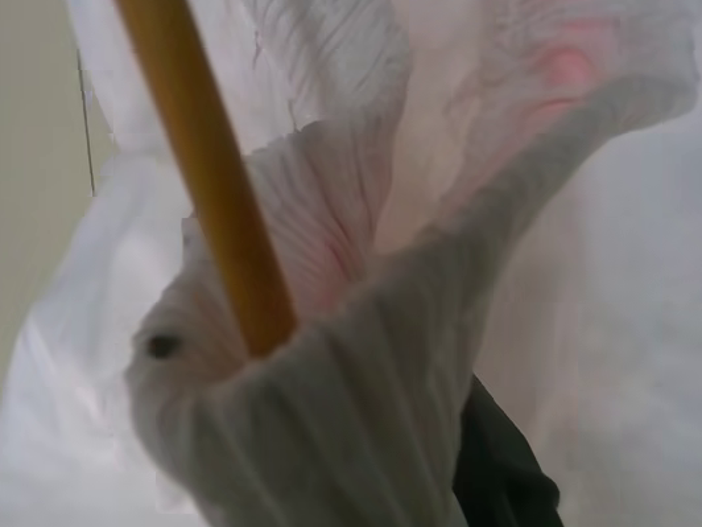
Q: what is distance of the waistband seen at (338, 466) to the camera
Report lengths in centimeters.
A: 6.1 centimeters
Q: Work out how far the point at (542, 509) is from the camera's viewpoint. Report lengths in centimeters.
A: 6.5 centimeters
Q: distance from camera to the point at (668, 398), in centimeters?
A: 14.6 centimeters
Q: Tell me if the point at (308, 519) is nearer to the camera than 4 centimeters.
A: Nope
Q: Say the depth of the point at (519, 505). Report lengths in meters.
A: 0.063 meters
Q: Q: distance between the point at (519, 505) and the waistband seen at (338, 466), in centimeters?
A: 2.3 centimeters
